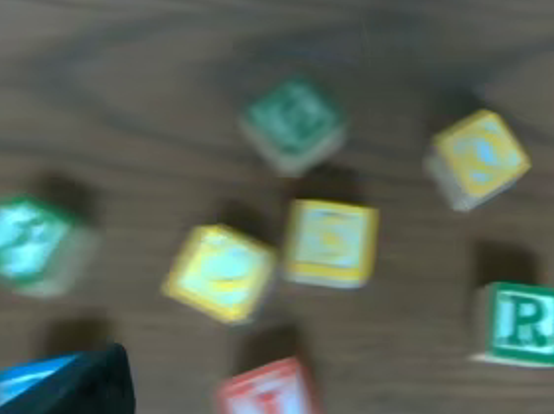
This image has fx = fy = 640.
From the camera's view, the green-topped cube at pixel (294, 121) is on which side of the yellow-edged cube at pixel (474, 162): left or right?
Left
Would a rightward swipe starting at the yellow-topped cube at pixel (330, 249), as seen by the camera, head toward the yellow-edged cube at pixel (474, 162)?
Yes
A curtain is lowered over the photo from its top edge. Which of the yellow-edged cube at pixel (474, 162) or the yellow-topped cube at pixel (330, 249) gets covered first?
The yellow-edged cube
